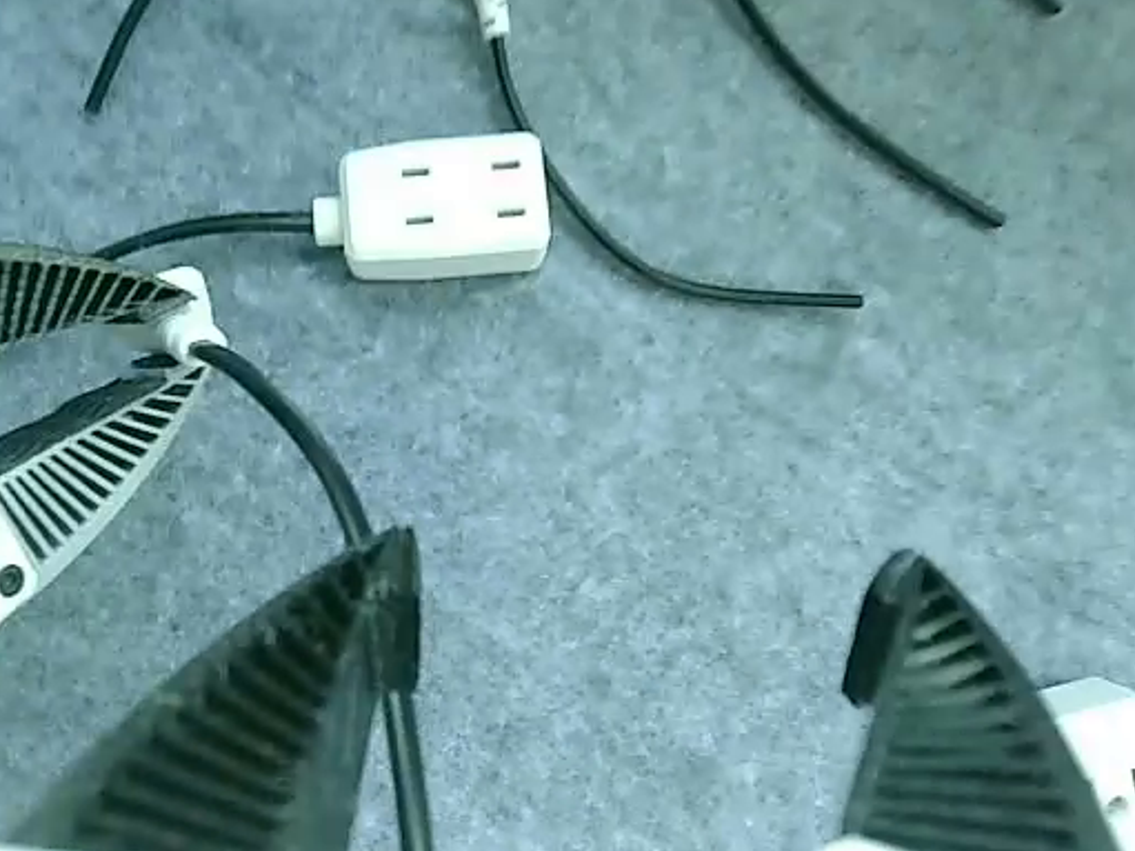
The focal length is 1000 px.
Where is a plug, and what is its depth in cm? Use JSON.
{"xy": [452, 205], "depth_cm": 23.8}
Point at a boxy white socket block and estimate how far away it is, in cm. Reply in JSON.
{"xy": [1107, 723], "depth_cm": 24.2}
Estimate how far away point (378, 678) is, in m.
0.112
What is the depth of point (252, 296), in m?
0.253
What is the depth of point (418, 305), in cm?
25.6
